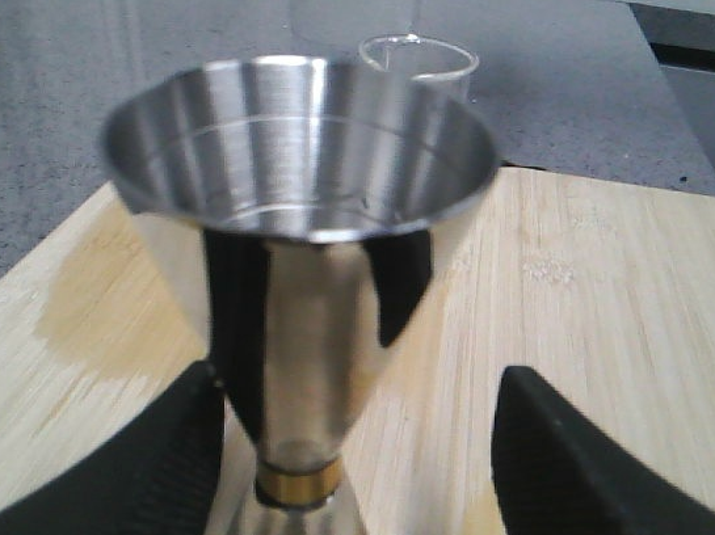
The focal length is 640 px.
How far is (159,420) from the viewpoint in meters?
0.092

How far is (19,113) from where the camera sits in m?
0.366

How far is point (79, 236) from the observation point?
0.818 ft

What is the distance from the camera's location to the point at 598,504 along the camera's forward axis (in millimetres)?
77

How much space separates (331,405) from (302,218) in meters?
0.033

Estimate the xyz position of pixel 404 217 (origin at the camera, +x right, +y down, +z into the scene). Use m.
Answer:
(0.007, -0.008, 0.101)

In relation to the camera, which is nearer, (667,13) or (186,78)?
(186,78)

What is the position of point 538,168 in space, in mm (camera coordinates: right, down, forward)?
(96, -53, 340)

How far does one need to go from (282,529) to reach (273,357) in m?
0.052

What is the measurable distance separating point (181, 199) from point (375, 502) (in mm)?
109

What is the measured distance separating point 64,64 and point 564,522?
44.0 centimetres

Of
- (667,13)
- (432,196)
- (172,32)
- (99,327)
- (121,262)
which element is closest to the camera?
(432,196)

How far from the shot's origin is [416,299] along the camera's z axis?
77mm

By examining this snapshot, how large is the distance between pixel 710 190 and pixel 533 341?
0.673 feet

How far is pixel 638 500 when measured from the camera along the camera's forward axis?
0.077 m

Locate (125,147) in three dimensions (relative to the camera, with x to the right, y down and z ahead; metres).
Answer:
(-0.028, -0.015, 0.079)

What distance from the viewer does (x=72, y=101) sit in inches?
15.10

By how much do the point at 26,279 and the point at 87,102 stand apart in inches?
7.63

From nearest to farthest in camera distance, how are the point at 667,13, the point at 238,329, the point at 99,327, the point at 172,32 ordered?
the point at 238,329
the point at 99,327
the point at 172,32
the point at 667,13

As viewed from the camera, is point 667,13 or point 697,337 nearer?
point 697,337

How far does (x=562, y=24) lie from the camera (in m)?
0.602

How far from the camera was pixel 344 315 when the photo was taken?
2.82 inches

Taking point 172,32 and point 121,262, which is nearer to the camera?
point 121,262
